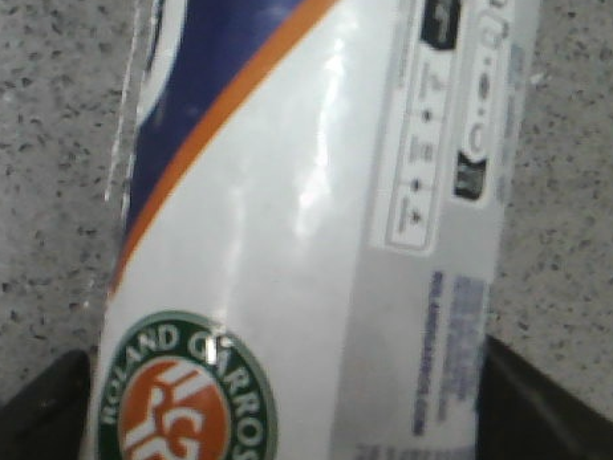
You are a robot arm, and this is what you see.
From the lens, the spot at (173, 216) is about 8.8 cm away.
The distance separating the spot at (451, 332) and the spot at (173, 216) is roughly 4.3 cm.
Relative to the camera, the spot at (450, 149) sits at a depth of 9.6 cm.
The camera sees the spot at (263, 401) at a depth of 8.8 cm.
In this image, the depth of the spot at (451, 332) is roughly 9.7 cm.
